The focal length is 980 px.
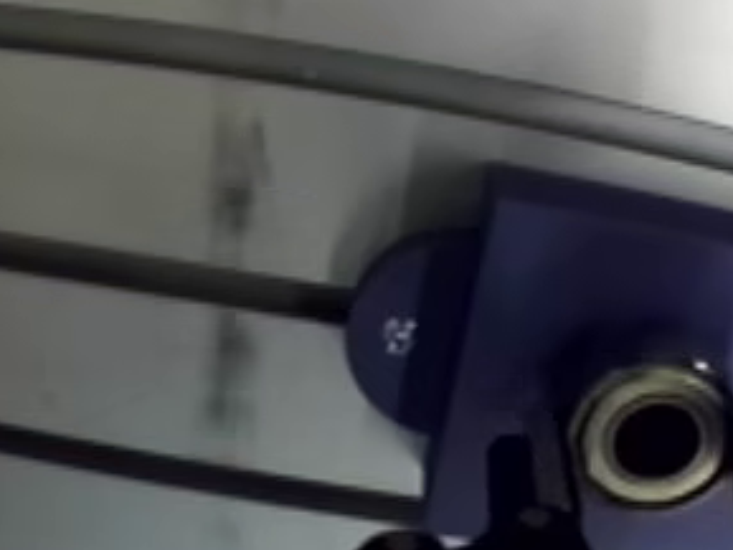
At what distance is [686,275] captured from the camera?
0.176 metres

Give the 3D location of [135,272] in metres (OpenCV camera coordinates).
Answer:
(-0.052, -0.001, 0.214)

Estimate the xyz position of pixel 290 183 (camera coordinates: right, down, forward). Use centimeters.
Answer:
(-1.6, -1.9, 19.9)

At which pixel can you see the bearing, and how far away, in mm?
[653,427], 174 mm

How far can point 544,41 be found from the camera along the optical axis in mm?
184

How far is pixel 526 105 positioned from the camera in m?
0.195

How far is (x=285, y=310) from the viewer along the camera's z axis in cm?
21.3

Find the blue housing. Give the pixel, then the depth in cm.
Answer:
(480, 320), 18.1 cm

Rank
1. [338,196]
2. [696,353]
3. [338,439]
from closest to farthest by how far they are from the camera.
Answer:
[696,353] → [338,196] → [338,439]

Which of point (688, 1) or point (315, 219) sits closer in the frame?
point (688, 1)

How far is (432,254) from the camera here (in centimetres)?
19.3

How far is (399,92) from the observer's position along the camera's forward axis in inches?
7.71

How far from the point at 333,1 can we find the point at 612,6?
54 millimetres

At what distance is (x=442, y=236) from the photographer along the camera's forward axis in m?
0.195

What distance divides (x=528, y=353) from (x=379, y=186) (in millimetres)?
46

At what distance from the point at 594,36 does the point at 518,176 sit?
0.032 metres

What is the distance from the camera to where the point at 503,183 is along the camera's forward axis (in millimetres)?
183

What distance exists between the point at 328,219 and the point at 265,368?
1.50 inches

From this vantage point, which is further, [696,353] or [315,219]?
[315,219]
